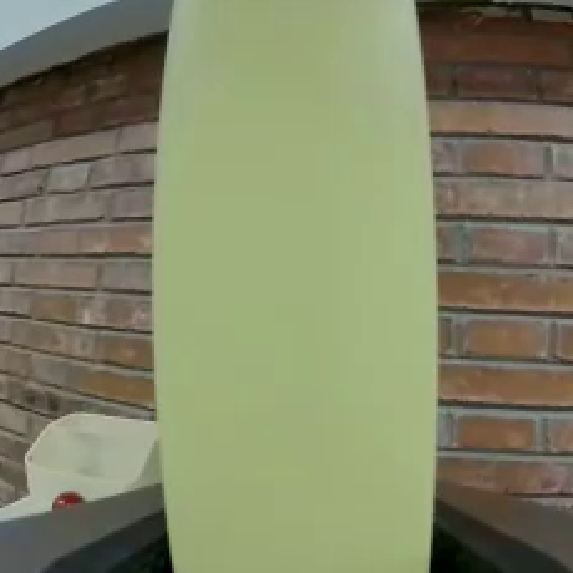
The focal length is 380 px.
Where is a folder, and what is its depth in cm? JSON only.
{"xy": [295, 292], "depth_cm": 5.6}
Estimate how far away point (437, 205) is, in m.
0.456
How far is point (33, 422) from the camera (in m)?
0.587
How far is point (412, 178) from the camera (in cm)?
6.1
